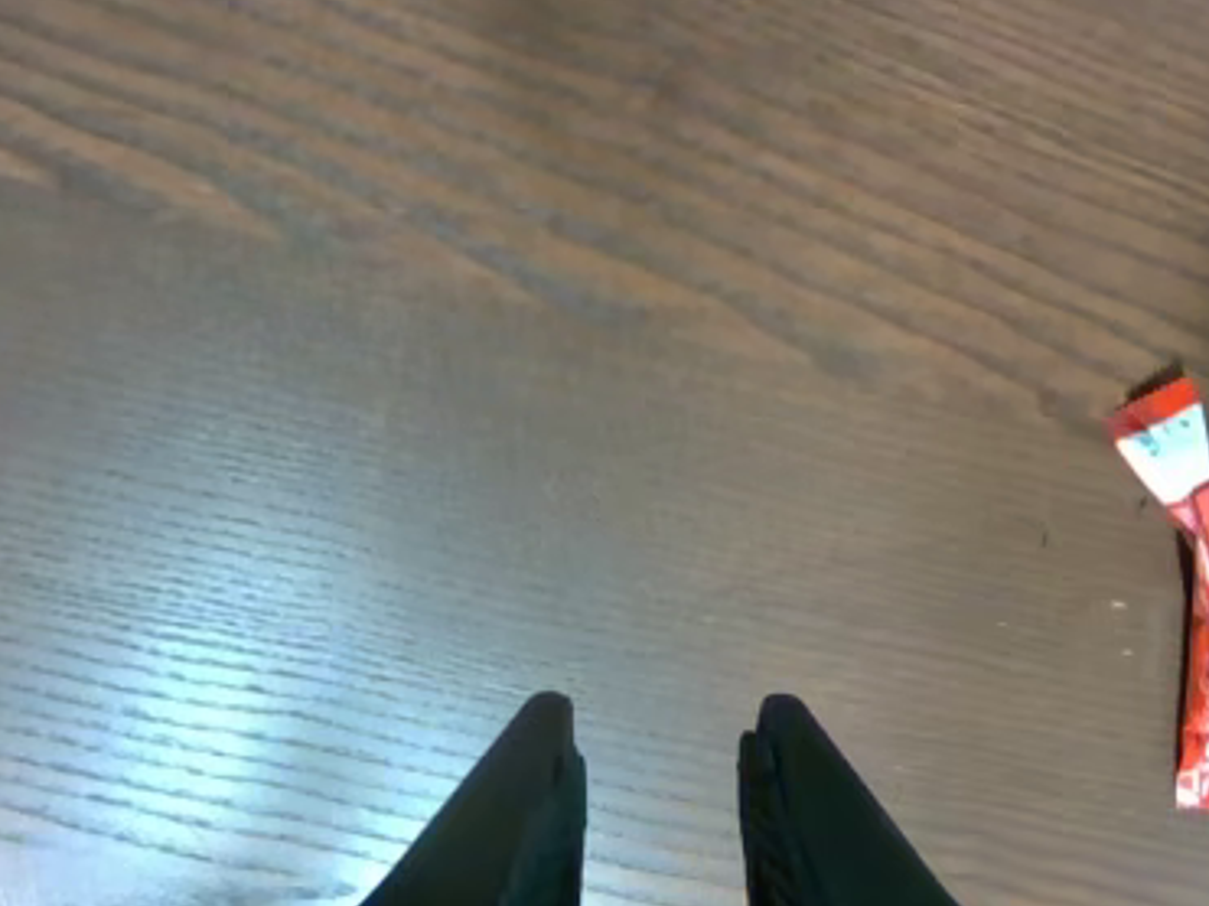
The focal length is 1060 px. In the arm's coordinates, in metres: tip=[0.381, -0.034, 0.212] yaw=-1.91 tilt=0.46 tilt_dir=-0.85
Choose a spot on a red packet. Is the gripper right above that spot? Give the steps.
Red packet: at (1161, 438)
Going straight down, the gripper lands at: (471, 447)
Offset right in the picture ≈ 0.230 m
Offset up in the picture ≈ 0.000 m
Picture right, in the arm's axes = (cos(yaw), sin(yaw)) = (cos(-1.91), sin(-1.91)) = (-0.333, -0.943)
Picture up, in the arm's axes = (-sin(yaw), cos(yaw)) = (0.943, -0.333)
Move = offset right · picture right + offset up · picture up = 0.230 · (-0.333, -0.943) + 0.000 · (0.943, -0.333) = (-0.077, -0.217) m
Target = tip + move = (0.381, -0.034) + (-0.077, -0.217) = (0.304, -0.251) m
Distance to move = √((-0.077)² + (-0.217)²) = 0.230 m
Lined up (within 0.02 m)? 0.230 ≥ 0.02, so no
